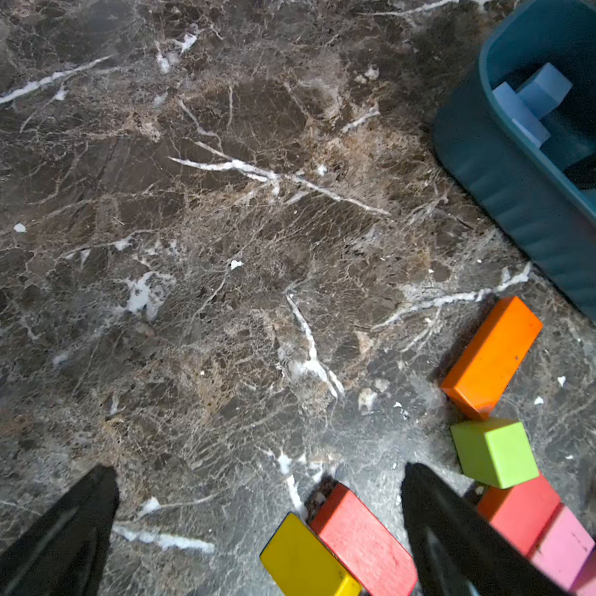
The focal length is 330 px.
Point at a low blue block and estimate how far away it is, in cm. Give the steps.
Location: (542, 94)
Edge pixels: (531, 76), (558, 105)
Size in the image = sqrt((558 - 531)**2 + (105 - 76)**2) = 40 px
True size ~ 3.2 cm
Distance = focal length * true size / size in the image = 330 * 3.2 / 40 = 26.4 cm
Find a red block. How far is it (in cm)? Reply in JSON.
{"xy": [359, 541], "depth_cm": 18.7}
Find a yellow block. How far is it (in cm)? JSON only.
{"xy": [307, 572], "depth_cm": 17.6}
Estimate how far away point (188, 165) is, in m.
0.239
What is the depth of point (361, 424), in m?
0.217
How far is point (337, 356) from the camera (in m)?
0.225
